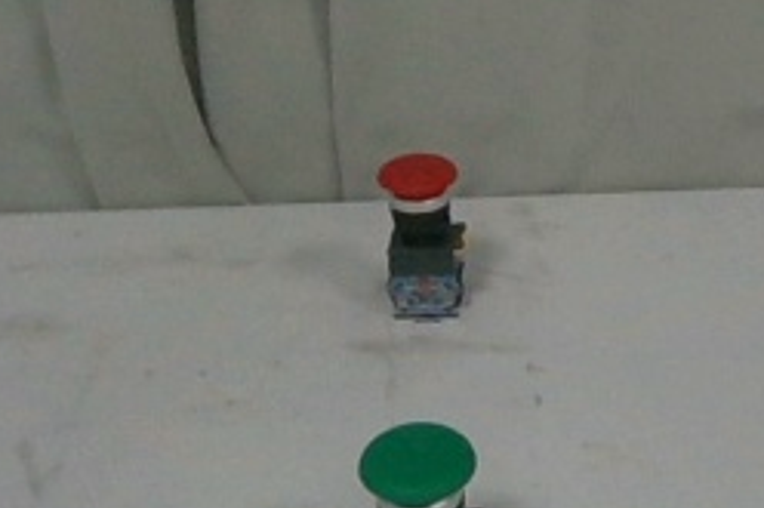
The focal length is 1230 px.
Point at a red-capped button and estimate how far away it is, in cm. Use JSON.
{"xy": [414, 177], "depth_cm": 57.8}
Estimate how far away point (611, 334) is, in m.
0.595
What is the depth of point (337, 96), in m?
0.667
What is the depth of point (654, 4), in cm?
64.1
